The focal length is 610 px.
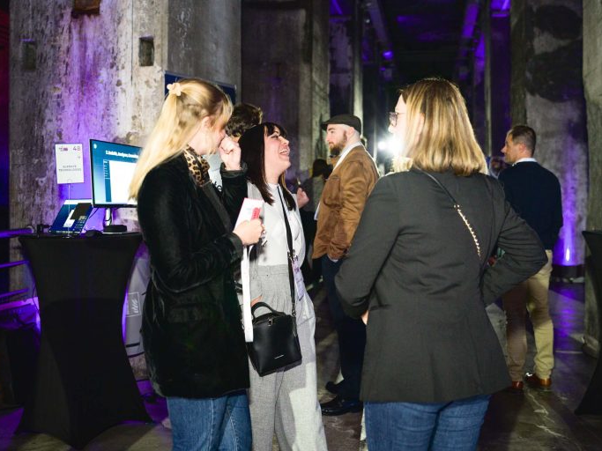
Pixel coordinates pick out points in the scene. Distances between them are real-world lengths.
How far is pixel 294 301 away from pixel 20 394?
2.52 metres

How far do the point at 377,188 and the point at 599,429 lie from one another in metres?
2.80

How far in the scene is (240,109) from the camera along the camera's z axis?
9.39ft

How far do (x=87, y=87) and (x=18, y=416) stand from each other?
7.44ft

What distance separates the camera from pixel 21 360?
401 cm

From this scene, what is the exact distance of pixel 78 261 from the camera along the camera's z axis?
3183 millimetres

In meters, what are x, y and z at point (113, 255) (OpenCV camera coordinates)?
(-1.00, 0.16, 3.25)

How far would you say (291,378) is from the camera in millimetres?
2449

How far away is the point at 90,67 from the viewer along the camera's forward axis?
4395 mm

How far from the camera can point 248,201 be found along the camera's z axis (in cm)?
191

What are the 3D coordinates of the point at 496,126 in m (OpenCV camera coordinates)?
(4.70, -2.38, 14.42)

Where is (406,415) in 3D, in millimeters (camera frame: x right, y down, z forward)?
(261, 469, 1490)

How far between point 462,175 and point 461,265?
0.24 meters

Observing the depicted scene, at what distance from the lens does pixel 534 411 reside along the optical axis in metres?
3.75

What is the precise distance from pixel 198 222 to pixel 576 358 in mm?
4263

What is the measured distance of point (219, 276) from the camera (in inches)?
71.6

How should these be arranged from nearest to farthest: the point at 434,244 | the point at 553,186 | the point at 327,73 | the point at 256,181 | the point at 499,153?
the point at 434,244 < the point at 256,181 < the point at 553,186 < the point at 327,73 < the point at 499,153

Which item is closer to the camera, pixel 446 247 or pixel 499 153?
pixel 446 247

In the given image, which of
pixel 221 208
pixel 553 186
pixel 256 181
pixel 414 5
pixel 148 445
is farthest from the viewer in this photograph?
pixel 414 5

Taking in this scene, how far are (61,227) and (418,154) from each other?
2.71 m

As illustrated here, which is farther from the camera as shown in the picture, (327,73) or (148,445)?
(327,73)

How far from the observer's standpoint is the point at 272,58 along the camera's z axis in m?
9.76

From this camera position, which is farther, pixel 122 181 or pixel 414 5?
pixel 414 5
